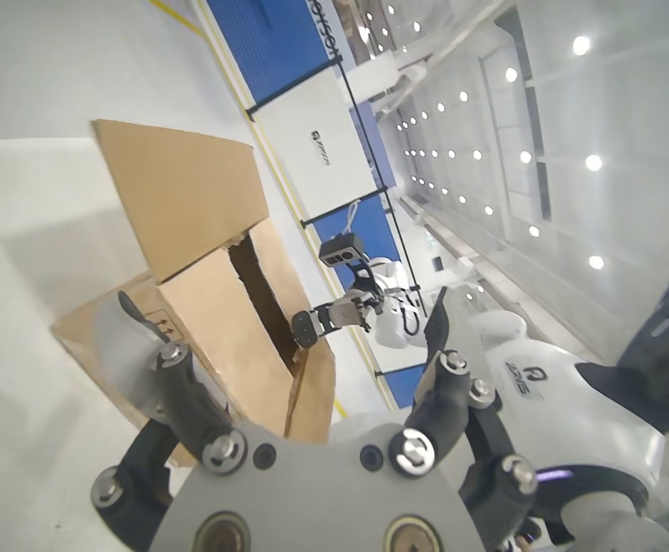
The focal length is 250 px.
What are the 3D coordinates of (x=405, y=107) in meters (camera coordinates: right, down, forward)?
(2.249, -4.556, 6.419)

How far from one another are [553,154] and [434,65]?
2.959 metres

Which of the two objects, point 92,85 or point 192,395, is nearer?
point 192,395

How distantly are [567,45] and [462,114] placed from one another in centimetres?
253.3

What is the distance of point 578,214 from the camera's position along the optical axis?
3.800 metres

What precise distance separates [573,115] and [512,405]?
5138 mm

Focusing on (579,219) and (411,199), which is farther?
(411,199)

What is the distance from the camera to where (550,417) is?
34.2 centimetres

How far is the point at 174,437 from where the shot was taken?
8.5cm

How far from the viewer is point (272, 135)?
2759 mm

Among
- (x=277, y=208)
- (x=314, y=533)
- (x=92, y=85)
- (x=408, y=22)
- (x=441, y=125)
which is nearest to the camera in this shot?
(x=314, y=533)

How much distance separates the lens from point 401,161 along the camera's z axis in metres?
6.914

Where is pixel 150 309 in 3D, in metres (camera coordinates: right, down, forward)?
(-0.142, 0.024, 0.206)

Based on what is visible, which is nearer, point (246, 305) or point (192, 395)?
point (192, 395)

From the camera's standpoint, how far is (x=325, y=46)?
2.329 metres

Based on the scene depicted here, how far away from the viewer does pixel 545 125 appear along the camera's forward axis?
3.742 metres

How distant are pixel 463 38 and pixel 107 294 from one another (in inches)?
247.95

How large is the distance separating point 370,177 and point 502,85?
3777 millimetres

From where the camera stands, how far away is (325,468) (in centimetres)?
5.3

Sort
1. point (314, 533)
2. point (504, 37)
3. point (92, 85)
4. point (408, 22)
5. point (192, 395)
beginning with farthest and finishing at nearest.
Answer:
point (408, 22), point (504, 37), point (92, 85), point (192, 395), point (314, 533)

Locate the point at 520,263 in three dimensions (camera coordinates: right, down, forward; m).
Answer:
(4.463, -0.368, 5.406)

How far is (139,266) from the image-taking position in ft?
1.162

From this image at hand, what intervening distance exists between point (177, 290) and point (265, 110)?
3.095 m
